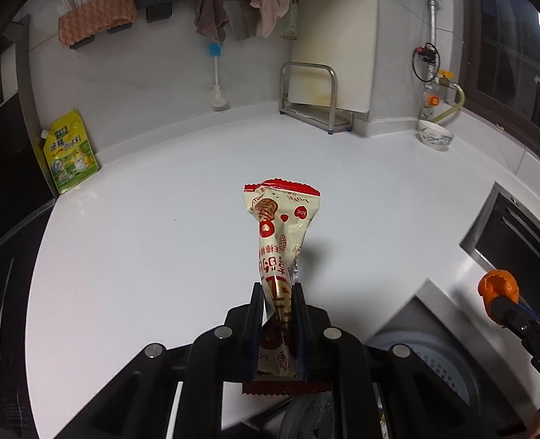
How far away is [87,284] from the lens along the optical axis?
0.649 feet

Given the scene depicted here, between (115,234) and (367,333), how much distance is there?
1.066ft

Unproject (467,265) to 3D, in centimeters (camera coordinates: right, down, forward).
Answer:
(25.4, 5.5, 20.5)

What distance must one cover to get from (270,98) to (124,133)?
41.9cm

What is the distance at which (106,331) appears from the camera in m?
0.159

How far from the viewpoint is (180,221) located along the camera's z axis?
276mm

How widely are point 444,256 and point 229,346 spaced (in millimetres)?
278

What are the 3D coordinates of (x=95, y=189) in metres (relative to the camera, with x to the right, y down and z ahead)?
(-0.360, -0.066, 0.361)

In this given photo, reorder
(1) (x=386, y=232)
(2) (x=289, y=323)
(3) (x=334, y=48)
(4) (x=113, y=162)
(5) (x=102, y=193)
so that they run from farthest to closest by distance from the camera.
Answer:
(4) (x=113, y=162), (3) (x=334, y=48), (5) (x=102, y=193), (1) (x=386, y=232), (2) (x=289, y=323)

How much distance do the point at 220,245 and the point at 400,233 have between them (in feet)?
0.719

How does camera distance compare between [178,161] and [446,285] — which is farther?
[178,161]

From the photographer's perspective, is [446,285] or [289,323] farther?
[446,285]

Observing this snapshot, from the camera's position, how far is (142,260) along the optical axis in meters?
0.228

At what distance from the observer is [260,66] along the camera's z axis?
0.523 meters

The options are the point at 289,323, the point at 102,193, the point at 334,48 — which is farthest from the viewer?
the point at 334,48

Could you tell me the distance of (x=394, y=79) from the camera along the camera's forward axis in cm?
44.9

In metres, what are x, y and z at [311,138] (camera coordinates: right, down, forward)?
(0.090, -0.180, 0.478)

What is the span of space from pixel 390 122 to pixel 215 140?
467 millimetres

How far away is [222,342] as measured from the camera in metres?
0.068

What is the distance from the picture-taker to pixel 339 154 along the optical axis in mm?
418

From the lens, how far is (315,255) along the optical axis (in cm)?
23.2

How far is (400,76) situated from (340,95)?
0.227 metres

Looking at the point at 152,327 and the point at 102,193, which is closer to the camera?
the point at 152,327
